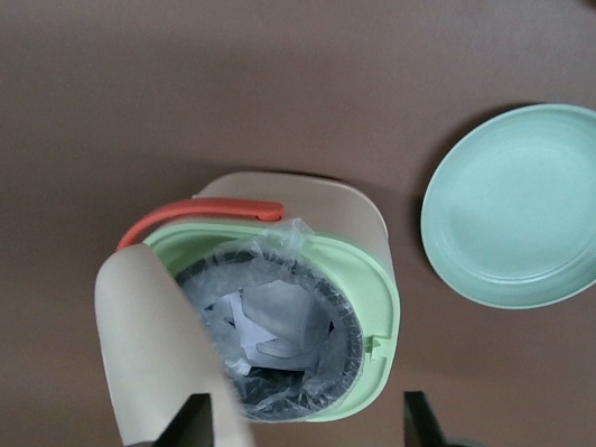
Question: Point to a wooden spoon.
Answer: This photo doesn't show any wooden spoon.

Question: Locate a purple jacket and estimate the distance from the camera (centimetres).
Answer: I can't answer that: there isn't a purple jacket in the photo.

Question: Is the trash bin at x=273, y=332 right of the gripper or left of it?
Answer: Left.

